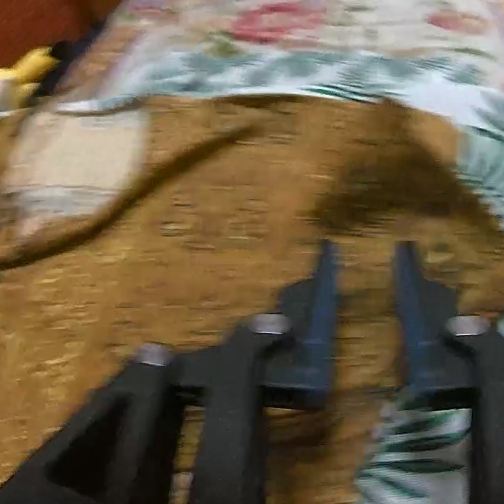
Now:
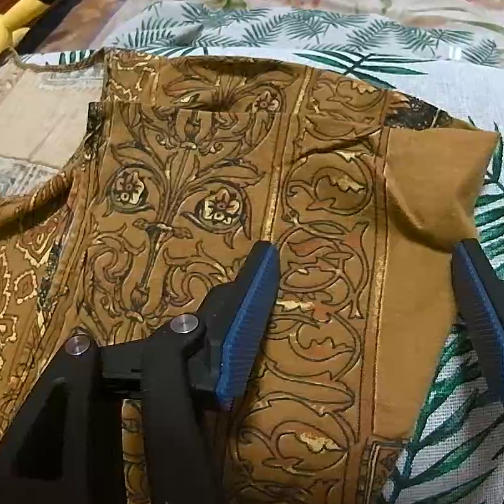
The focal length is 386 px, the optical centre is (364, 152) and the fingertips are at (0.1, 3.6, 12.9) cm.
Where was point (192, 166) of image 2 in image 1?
[229, 188]
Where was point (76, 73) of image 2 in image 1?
[119, 115]
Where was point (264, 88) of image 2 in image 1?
[288, 118]
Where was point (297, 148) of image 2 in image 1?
[323, 166]
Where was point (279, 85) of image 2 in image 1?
[299, 115]
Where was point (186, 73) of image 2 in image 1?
[218, 110]
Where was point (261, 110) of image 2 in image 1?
[288, 134]
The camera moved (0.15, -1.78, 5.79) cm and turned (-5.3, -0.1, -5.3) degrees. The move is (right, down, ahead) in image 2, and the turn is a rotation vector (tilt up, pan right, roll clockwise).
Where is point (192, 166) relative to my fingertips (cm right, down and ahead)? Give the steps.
Same point in image 1: (229, 188)
Lens distortion: too large to triangulate
Depth by eye ≈ 14.4 cm
Right of the camera ≈ -6.9 cm
Down from the camera ≈ 0.6 cm
From the fingertips = (right, down, depth) − fingertips = (-6.9, 0.6, 14.4) − (0.1, 3.6, 12.9) = (-7.0, -3.0, 1.5) cm
Is that point where the fingertips would close? no
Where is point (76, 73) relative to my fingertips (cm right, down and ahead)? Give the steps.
Same point in image 1: (119, 115)
Lens distortion: too large to triangulate
Depth by eye ≈ 19.8 cm
Right of the camera ≈ -19.0 cm
Down from the camera ≈ -5.2 cm
From the fingertips = (right, down, depth) − fingertips = (-19.0, -5.2, 19.8) − (0.1, 3.6, 12.9) = (-19.1, -8.8, 6.9) cm
Is that point where the fingertips would close? no
